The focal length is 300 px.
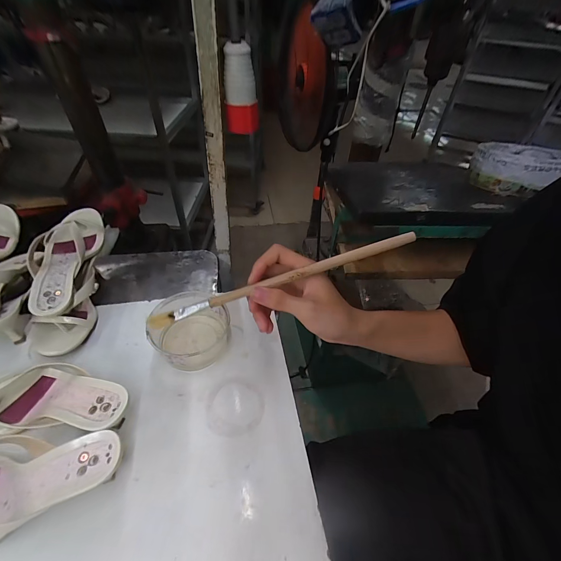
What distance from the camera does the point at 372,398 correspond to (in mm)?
1042

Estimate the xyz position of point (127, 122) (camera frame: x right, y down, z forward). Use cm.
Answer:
(-70.3, -72.7, 136.0)

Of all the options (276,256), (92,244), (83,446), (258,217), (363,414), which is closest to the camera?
(276,256)

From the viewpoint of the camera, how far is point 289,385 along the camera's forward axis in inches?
17.24

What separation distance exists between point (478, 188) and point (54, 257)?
0.773 meters

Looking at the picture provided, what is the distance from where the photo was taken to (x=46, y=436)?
13.13 inches

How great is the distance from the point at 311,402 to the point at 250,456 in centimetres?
69.8

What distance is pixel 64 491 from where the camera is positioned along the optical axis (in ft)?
0.972

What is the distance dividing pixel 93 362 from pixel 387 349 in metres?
0.424

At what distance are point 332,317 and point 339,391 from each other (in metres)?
0.865

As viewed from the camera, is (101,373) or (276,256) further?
(101,373)

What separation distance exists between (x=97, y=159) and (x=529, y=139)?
1928 millimetres

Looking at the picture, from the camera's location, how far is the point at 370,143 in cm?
72.8

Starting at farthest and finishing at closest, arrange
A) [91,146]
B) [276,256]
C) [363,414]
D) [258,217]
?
[258,217] > [363,414] > [91,146] > [276,256]

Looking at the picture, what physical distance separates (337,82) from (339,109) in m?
0.111

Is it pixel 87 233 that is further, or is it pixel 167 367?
pixel 87 233

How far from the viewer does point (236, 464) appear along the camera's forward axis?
0.368m

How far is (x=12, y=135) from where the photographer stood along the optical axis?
733 mm

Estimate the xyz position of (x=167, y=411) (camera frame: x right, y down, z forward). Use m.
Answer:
(-0.156, 0.181, 0.407)

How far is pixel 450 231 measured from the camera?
0.459 meters

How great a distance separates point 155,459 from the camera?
36.7 cm

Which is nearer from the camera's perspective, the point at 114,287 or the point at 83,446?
the point at 83,446

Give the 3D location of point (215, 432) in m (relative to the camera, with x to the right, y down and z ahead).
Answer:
(-0.086, 0.203, 0.394)
